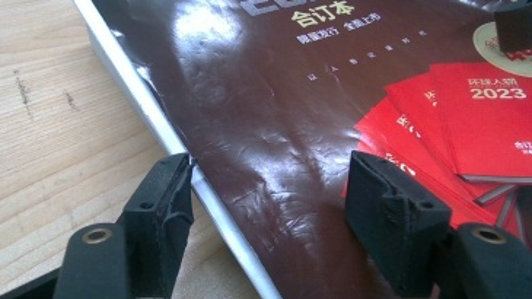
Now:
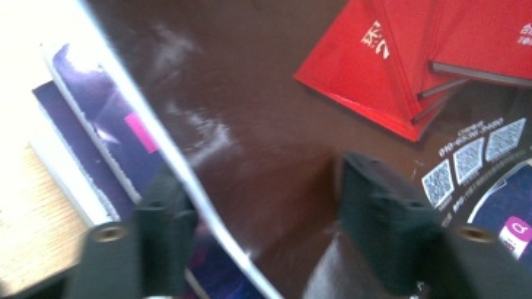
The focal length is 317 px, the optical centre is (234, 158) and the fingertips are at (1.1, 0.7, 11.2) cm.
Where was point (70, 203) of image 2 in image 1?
[126, 97]
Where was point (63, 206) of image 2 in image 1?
[119, 99]
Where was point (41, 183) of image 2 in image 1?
[103, 81]
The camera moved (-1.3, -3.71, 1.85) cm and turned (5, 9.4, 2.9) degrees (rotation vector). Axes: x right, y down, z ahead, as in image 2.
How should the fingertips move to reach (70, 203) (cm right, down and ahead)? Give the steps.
In image 1: (126, 97)
Lens distortion: small
Without the rotation = (126, 97) rotated by (-5, -9.4, -2.9) degrees = (63, 129)
Shift in y = 129 - 203 = -74 px
Pixels from centre = 129 - 158 = -29 px
Depth = (focal length * move down - pixels from centre * move ahead) / shift = (317 * (-3.71) - (-29) * 1.85) / (-74) = (-1176.07 - (-53.65)) / (-74) = -1122.42 / (-74) = 15.2 cm
Right of the camera = (x - centre x) * depth / focal length = (70 - 234) * 15.2 / 317 = -7.9 cm
Down from the camera = (y - centre y) * depth / focal length = (203 - 158) * 15.2 / 317 = 2.2 cm
Offset = (right, down, depth) - fingertips = (-7.9, 2.2, 15.2) - (1.1, 0.7, 11.2) = (-9.0, 1.5, 4.0) cm
If I closed now, would that point be between the fingertips? no
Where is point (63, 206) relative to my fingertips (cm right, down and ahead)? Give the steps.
In image 1: (119, 99)
Lens distortion: small
Without the rotation = (119, 99) rotated by (-5, -9.4, -2.9) degrees = (55, 131)
Shift in y = 131 - 206 = -75 px
Pixels from centre = 131 - 158 = -27 px
Depth = (focal length * move down - pixels from centre * move ahead) / shift = (317 * (-3.71) - (-27) * 1.85) / (-75) = (-1176.07 - (-49.95)) / (-75) = -1126.12 / (-75) = 15.0 cm
Right of the camera ≈ -8.2 cm
Down from the camera ≈ 2.3 cm
Offset = (right, down, depth) - fingertips = (-8.2, 2.3, 15.0) - (1.1, 0.7, 11.2) = (-9.3, 1.6, 3.8) cm
If I closed now, would that point be between the fingertips? no
